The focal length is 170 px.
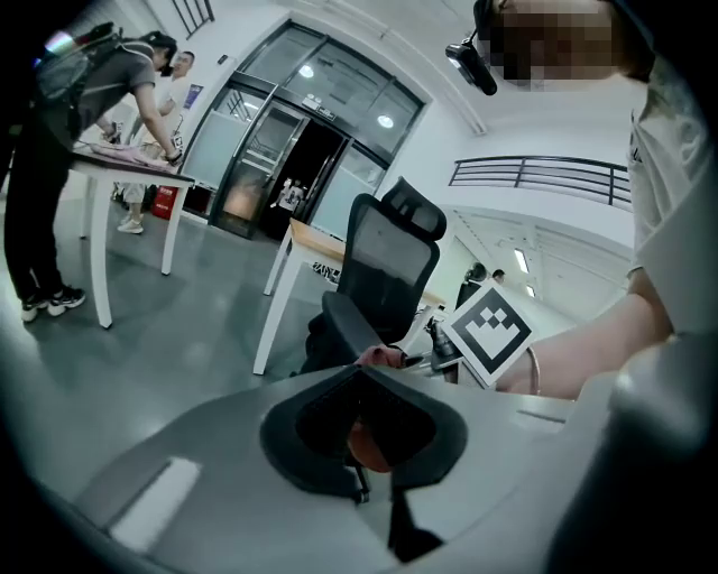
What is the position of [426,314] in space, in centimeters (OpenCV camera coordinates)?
(44.3, 19.2, 106.5)

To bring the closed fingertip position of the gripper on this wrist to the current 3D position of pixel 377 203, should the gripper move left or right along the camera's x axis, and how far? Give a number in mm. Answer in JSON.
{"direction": "right", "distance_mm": 60}

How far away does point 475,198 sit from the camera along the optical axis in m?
2.51

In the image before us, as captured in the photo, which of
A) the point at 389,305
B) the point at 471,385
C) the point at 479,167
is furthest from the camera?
the point at 479,167

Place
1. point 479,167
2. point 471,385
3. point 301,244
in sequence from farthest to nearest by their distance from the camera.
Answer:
point 479,167 > point 301,244 > point 471,385

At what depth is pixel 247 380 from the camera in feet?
2.25

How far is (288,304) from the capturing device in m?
1.54

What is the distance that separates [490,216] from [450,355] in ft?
13.06

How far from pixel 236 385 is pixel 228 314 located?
0.55 metres

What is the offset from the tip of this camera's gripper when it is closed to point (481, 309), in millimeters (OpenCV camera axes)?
(93, -33, 12)

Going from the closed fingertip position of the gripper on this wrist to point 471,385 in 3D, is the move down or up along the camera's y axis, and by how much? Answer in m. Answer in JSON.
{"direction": "down", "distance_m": 0.026}

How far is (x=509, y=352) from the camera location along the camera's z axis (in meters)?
0.10

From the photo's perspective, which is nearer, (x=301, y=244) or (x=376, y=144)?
(x=301, y=244)

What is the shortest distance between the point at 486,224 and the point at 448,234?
94.7 centimetres

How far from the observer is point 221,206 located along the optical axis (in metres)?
2.24

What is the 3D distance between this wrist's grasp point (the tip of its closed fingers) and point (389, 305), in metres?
0.62

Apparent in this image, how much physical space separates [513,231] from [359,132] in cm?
355.3

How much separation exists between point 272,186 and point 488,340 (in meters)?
3.29

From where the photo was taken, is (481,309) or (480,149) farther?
(480,149)

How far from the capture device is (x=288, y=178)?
2587mm

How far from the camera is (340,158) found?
263.3 cm

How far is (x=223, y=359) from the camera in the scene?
70.1 centimetres

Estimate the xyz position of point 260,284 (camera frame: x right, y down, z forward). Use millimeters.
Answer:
(-992, -12, 1577)

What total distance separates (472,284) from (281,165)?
126.73 inches

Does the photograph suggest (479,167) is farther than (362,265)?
Yes

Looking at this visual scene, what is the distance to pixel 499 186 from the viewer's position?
224.3 centimetres

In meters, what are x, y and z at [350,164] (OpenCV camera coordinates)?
(-0.163, -2.278, 2.796)
